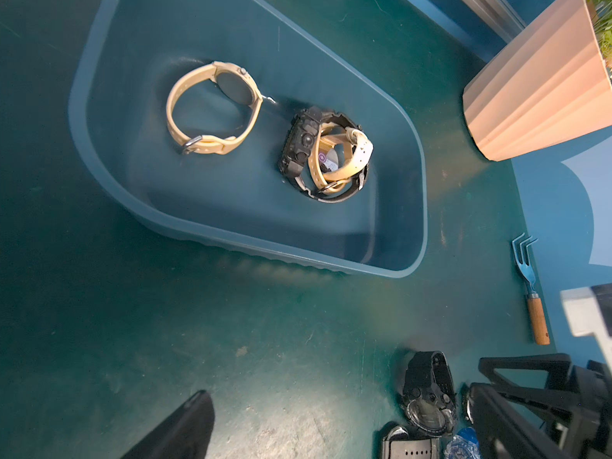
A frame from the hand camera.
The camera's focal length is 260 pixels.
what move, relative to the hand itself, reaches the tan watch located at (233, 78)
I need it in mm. left by 85, up by 102, forward by 168
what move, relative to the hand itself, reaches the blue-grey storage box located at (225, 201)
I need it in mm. left by 91, up by 23, forward by 129
